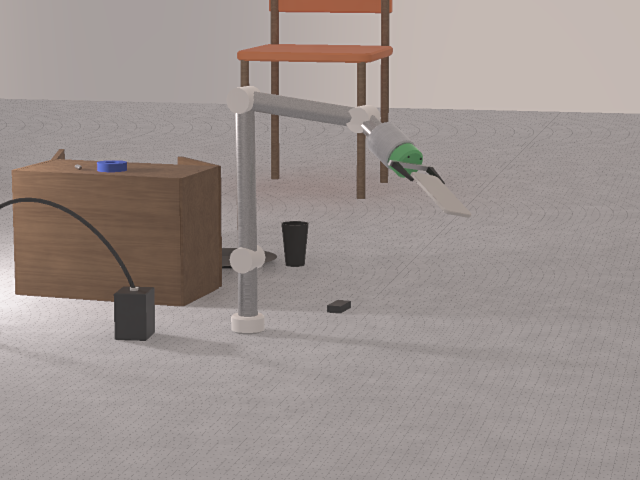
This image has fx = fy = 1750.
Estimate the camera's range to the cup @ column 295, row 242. 439 centimeters
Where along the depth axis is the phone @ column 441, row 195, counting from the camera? 341 centimeters
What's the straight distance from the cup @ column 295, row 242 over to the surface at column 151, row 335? 83 centimeters
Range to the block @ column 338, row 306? 386 centimeters
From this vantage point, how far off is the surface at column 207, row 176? 403 centimeters
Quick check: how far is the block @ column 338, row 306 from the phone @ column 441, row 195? 54 centimeters
